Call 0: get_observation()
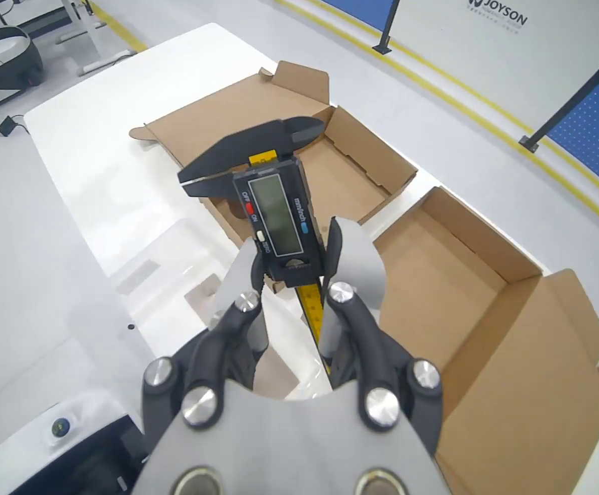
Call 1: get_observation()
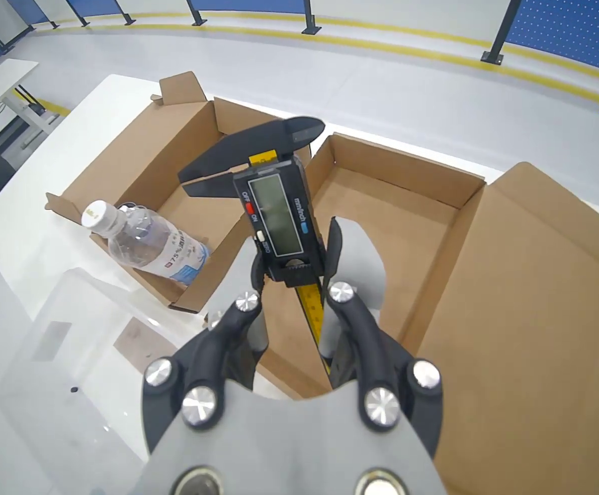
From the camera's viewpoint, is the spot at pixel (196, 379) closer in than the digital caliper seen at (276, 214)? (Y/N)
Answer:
Y
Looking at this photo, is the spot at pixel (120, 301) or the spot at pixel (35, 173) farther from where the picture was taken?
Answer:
spot at pixel (35, 173)
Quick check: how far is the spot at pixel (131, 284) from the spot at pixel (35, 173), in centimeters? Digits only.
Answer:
52.8
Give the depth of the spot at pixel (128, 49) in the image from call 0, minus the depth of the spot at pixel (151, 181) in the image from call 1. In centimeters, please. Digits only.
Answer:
155.7
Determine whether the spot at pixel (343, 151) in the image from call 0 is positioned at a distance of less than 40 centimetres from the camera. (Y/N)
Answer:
N
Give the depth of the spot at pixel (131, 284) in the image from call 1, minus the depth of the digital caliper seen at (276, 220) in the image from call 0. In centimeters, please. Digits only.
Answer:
28.4
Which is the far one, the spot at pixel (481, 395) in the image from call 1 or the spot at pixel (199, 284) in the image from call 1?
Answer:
spot at pixel (199, 284) in the image from call 1
